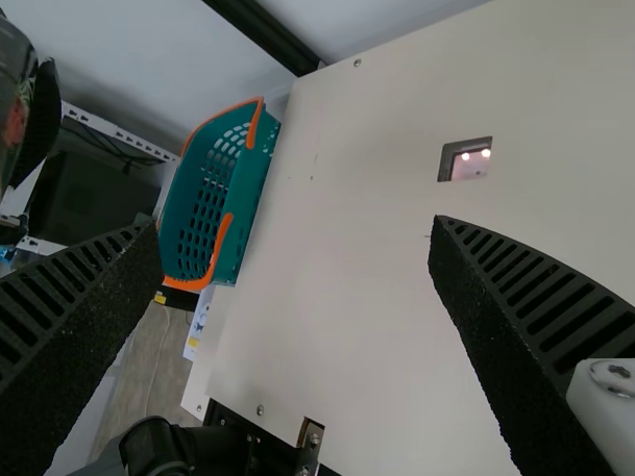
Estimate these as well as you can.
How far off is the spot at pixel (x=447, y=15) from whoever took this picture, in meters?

The camera is 0.626 m from the spot at pixel (x=447, y=15).

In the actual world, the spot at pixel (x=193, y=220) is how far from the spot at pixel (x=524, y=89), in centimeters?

Looks like 71.1 cm.

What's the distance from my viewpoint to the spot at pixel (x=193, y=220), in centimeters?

Somewhere near 92.6 cm.

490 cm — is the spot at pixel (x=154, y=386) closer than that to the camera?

Yes

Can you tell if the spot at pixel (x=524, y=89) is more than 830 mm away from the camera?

No

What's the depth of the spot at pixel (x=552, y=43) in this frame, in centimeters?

I'd say 43.9 cm.

